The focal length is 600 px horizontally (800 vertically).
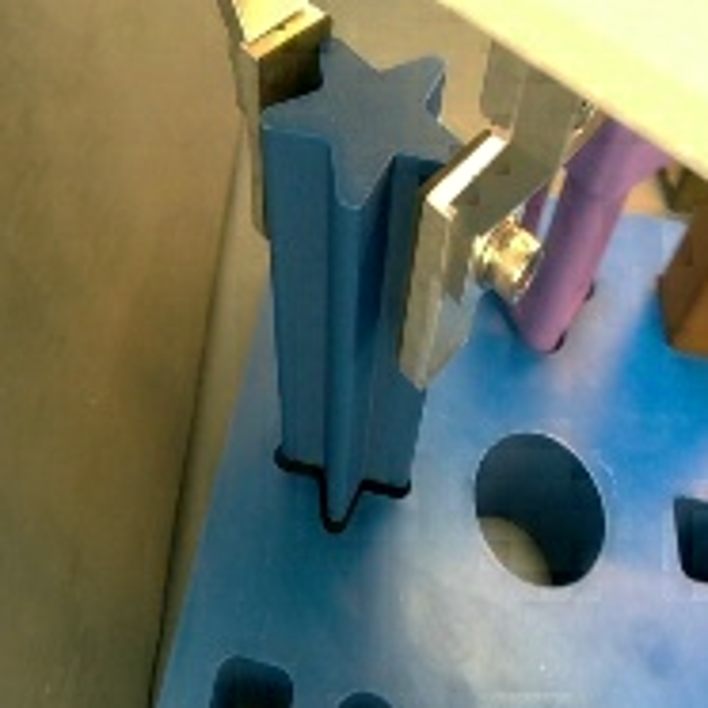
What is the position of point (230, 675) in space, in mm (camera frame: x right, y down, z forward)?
(-38, 74, 176)

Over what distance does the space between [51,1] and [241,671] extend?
0.223m

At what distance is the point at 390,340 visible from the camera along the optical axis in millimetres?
148

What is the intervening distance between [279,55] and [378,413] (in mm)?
75

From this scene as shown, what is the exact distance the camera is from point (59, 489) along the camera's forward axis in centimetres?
19.2

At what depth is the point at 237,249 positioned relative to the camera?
313 millimetres

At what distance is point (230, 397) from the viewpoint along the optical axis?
26.7 cm

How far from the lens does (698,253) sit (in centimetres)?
22.9

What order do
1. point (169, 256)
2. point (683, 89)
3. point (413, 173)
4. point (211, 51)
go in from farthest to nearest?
1. point (211, 51)
2. point (169, 256)
3. point (413, 173)
4. point (683, 89)

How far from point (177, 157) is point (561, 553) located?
0.726 ft

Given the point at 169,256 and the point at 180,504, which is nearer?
the point at 180,504

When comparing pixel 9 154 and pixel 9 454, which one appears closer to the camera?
pixel 9 454

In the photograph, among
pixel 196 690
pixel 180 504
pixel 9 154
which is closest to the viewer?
pixel 196 690

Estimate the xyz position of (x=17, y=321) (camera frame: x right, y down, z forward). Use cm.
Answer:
(-11.5, -0.8, 19.6)

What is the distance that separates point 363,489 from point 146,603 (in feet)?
0.281

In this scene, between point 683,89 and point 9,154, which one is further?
point 9,154

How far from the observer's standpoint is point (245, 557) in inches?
7.21

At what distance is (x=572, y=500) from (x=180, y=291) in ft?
0.580

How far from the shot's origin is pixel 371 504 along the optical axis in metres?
0.195

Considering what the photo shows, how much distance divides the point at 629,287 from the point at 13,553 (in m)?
0.239

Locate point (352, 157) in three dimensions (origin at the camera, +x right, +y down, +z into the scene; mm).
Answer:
(-1, -29, 119)

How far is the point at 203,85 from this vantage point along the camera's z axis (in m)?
0.330

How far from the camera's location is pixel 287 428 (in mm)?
176
